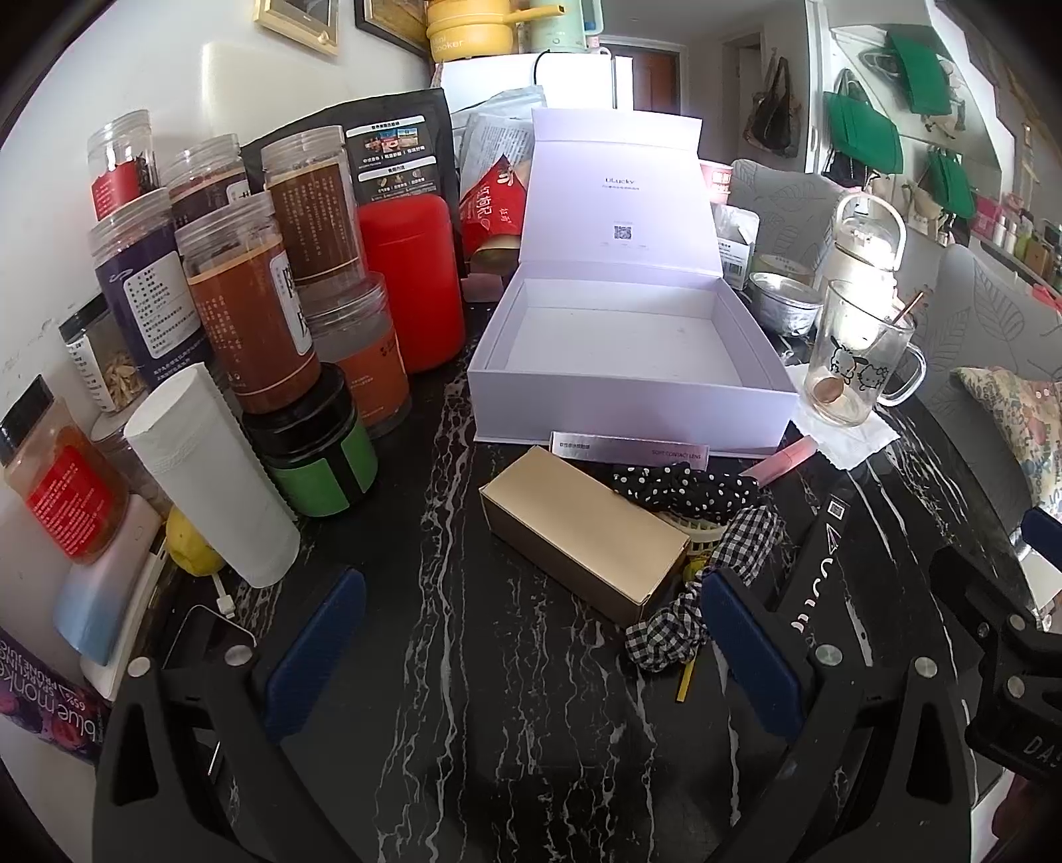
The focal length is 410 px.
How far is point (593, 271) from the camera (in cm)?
40.3
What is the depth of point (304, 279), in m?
0.226
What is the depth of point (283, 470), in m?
0.209
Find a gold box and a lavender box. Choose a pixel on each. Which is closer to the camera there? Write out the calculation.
Gold box: pixel (583, 532), depth ≈ 18.6 cm
Lavender box: pixel (630, 339), depth ≈ 38.2 cm
Compare the depths: 18.6 < 38.2
Answer: gold box
